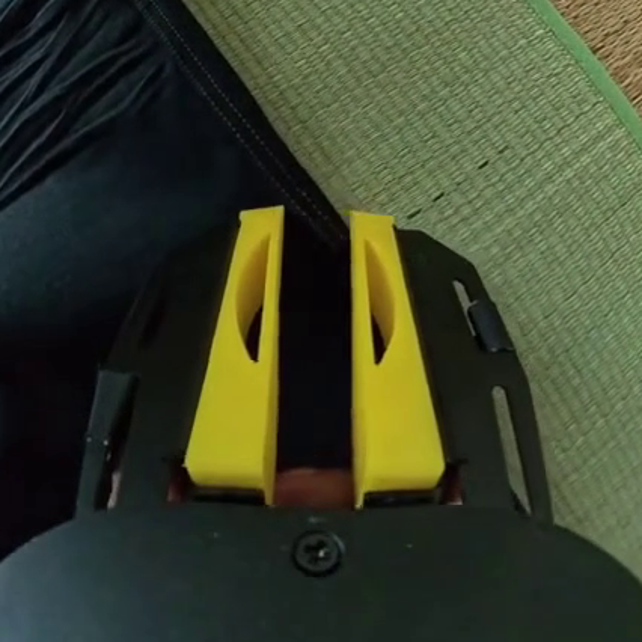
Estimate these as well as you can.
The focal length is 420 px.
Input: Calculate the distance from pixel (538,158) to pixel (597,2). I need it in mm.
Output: ~155 mm.
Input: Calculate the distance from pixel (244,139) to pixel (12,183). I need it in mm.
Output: ~167 mm.
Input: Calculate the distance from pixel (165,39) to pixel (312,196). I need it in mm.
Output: ~148 mm.
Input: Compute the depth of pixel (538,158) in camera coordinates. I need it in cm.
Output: ~23.9 cm.
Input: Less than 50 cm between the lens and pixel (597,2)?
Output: Yes.
